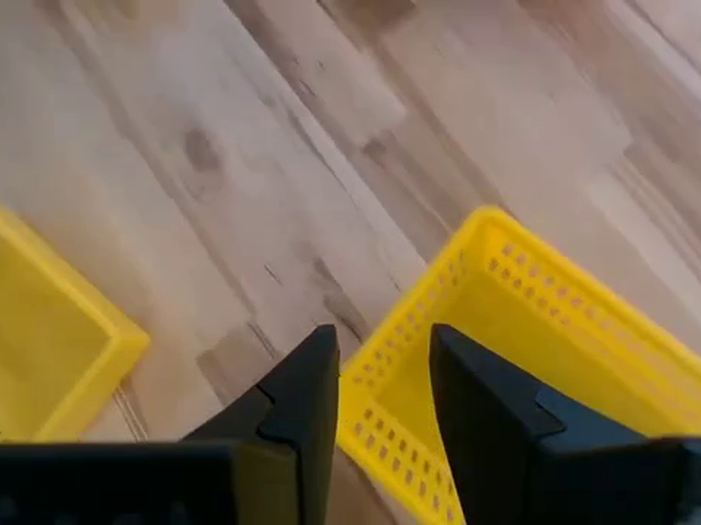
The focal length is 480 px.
the basket @ 501,289 horizontal offset from tool tip: right: 7.0 centimeters
the basket @ 501,289 forward offset from the fingertips along the gripper's axis: 12.6 centimeters
